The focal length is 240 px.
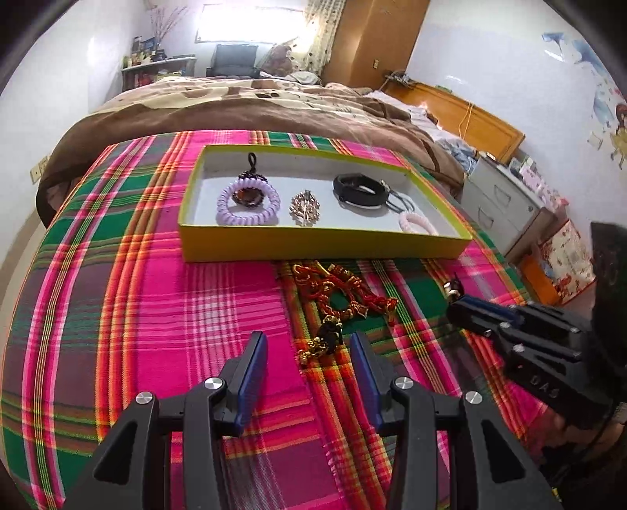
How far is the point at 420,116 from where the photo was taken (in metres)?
1.288

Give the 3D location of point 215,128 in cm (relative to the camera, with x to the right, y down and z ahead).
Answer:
(-26.8, -41.1, 55.1)

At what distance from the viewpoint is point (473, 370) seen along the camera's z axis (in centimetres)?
15.2

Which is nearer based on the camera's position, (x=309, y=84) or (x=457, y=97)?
(x=457, y=97)

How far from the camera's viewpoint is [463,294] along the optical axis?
0.547 ft

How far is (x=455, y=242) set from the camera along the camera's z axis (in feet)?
0.703

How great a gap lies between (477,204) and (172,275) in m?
1.185

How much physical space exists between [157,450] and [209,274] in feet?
0.403

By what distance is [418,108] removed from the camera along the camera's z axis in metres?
1.385

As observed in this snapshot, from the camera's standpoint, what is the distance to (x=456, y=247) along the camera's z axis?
0.732ft

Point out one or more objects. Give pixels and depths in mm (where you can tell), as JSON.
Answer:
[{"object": "yellow box", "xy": [321, 245], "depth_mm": 175}, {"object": "black band", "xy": [358, 190]}, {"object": "pink coil tie", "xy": [414, 222]}, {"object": "gold brooch", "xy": [304, 208], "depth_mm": 222}, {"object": "purple coil tie", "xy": [247, 205]}, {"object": "plaid cloth", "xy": [137, 314], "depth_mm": 122}]

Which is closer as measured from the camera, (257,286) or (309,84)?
(257,286)

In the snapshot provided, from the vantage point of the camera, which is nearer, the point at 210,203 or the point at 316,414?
the point at 316,414

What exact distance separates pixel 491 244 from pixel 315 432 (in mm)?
372

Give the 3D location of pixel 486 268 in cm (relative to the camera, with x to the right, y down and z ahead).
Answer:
(23.0, -0.8, 25.5)

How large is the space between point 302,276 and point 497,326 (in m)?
0.141

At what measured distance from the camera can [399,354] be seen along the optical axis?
0.493 ft

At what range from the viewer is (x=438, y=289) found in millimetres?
202
